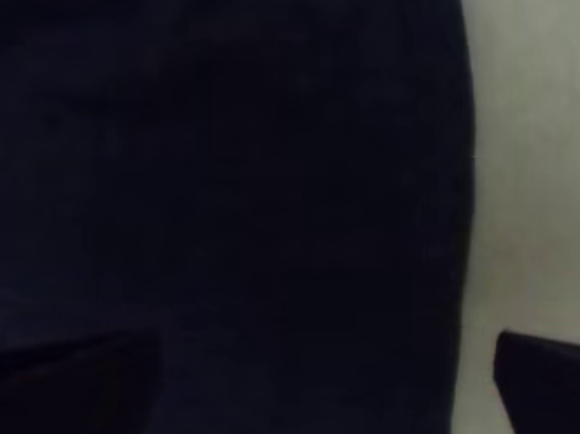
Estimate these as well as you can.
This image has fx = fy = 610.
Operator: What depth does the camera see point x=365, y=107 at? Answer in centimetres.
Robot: Approximately 13.1 centimetres.
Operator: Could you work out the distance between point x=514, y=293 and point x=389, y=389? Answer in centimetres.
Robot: approx 3.8 centimetres
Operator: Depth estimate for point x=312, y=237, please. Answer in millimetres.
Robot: 136 millimetres from the camera.
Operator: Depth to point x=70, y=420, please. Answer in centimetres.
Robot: It's roughly 7.7 centimetres from the lens.
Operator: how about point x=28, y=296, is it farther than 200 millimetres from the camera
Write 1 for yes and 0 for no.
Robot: 0
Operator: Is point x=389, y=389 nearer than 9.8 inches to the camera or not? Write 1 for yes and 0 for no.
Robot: 1
